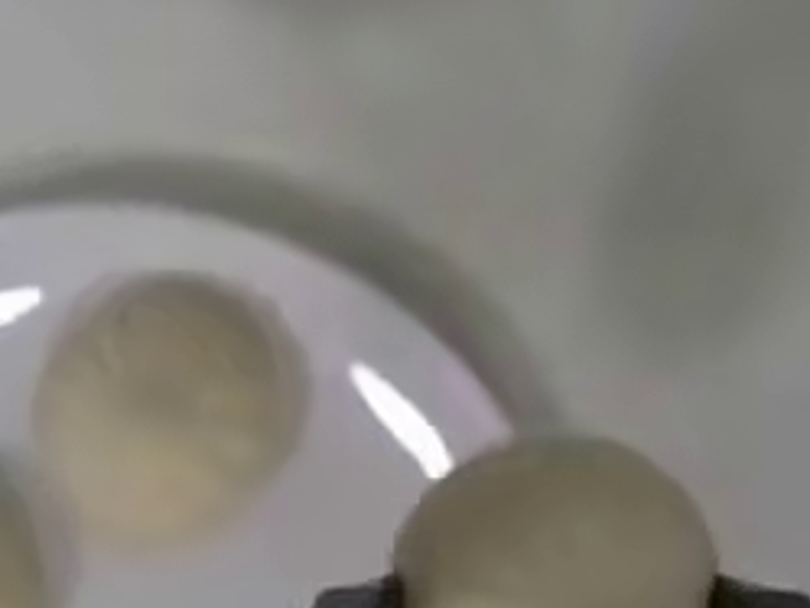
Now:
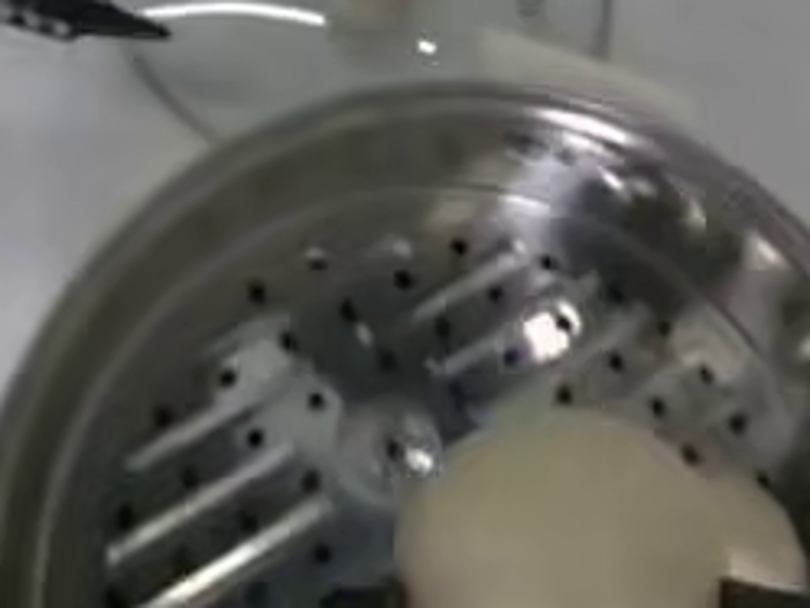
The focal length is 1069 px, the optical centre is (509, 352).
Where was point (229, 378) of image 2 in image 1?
out of view
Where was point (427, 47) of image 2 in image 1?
out of view
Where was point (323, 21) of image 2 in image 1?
out of view
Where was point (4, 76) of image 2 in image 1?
out of view
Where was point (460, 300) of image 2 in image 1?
out of view
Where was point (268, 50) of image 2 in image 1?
out of view
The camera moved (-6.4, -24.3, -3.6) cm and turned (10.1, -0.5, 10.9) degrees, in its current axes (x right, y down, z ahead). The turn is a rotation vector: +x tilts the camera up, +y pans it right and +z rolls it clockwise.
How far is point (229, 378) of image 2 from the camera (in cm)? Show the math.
Same point in image 1: out of view, so can't triangulate
Depth by eye: about 37.5 cm
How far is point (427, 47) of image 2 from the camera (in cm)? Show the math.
Same point in image 1: out of view, so can't triangulate
Depth by eye: about 58.1 cm
